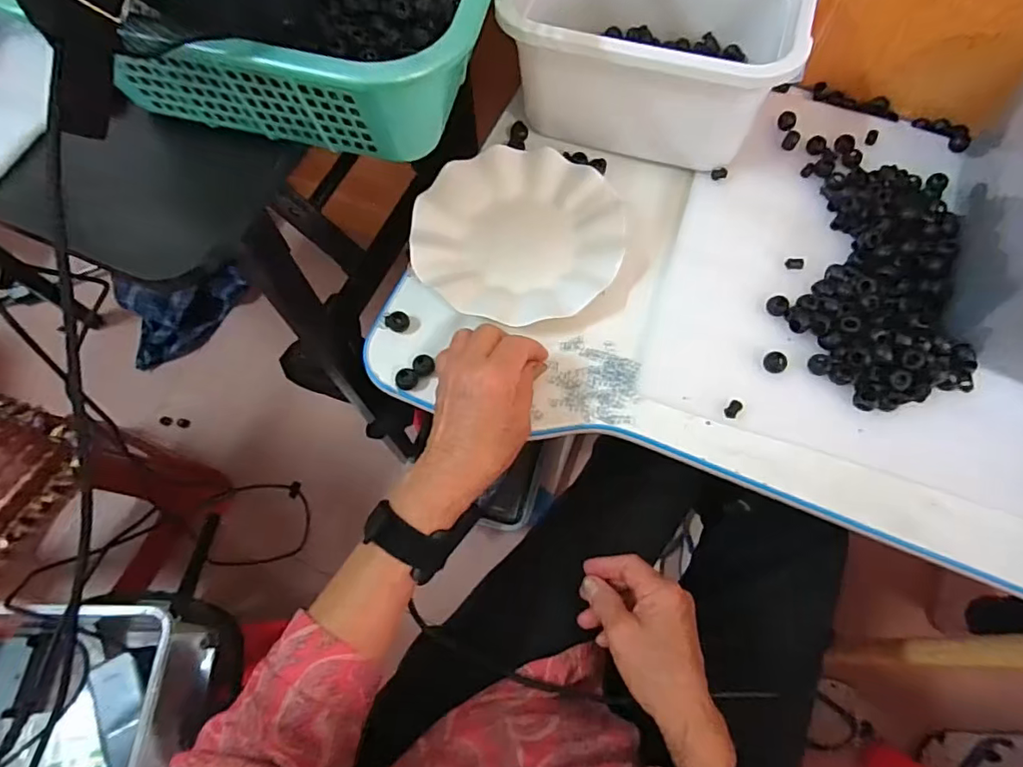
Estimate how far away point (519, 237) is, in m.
0.463
